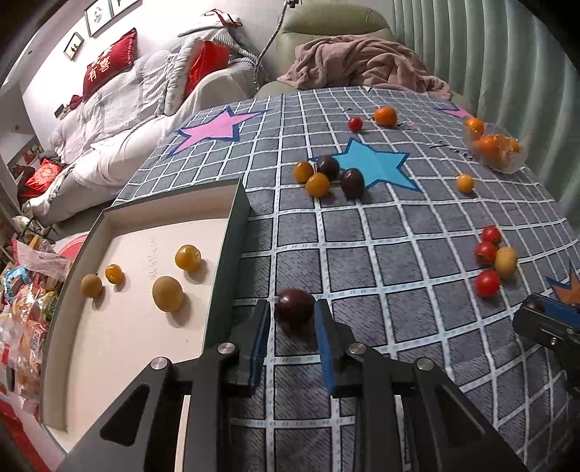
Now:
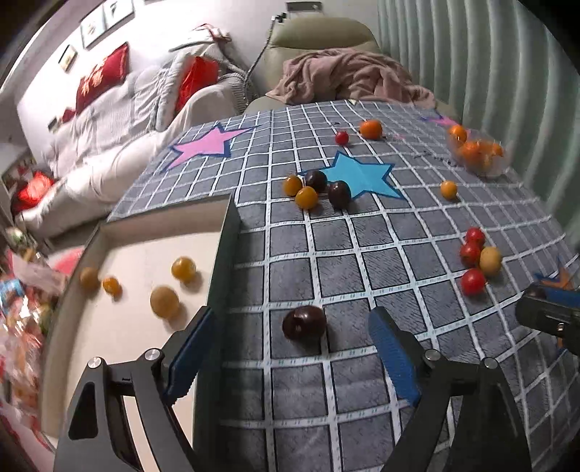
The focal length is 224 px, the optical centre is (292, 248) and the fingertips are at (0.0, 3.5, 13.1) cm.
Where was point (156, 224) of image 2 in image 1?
[161, 210]
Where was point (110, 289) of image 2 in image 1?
[113, 278]
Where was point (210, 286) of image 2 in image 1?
[215, 277]
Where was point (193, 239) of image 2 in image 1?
[199, 225]
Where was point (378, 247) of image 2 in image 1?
[392, 240]
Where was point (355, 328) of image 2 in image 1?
[365, 326]
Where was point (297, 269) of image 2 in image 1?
[305, 260]
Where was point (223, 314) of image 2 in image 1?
[229, 306]
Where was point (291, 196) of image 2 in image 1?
[301, 182]
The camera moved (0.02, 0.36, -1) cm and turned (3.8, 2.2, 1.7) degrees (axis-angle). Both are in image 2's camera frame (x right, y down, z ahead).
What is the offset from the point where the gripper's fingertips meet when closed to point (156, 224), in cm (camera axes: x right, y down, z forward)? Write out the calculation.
Same point in image 1: (161, 210)
Lens distortion: too large to triangulate
Depth ≈ 21.9 cm
Right of the camera ≈ -15.4 cm
Down from the camera ≈ -2.7 cm
Offset = (right, down, depth) − fingertips = (-15.4, -2.7, 21.9) − (0.0, 3.5, 13.1) = (-15.4, -6.2, 8.8) cm
If I closed now, would that point be between the fingertips? no
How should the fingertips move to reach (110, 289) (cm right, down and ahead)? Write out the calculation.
Same point in image 1: (113, 278)
Lens distortion: too large to triangulate
Depth ≈ 16.8 cm
Right of the camera ≈ -18.4 cm
Down from the camera ≈ 4.1 cm
Offset = (right, down, depth) − fingertips = (-18.4, 4.1, 16.8) − (0.0, 3.5, 13.1) = (-18.4, 0.6, 3.7) cm
If I closed now, would that point be between the fingertips? no
